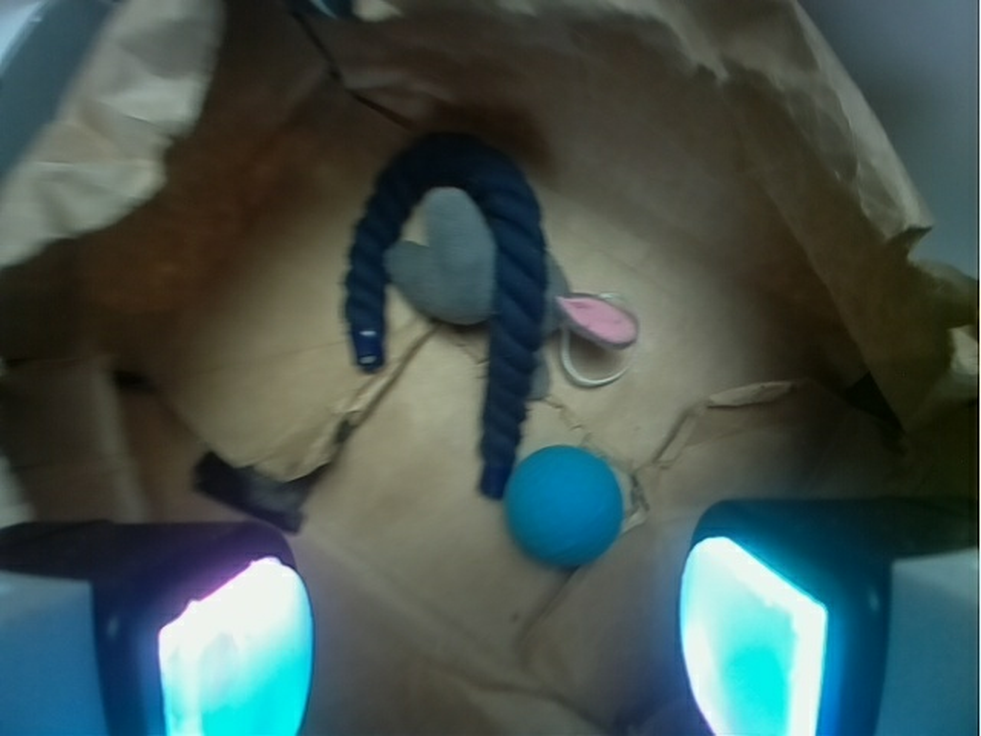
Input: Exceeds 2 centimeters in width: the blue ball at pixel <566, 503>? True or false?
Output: true
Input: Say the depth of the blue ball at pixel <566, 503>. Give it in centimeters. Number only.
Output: 16.2
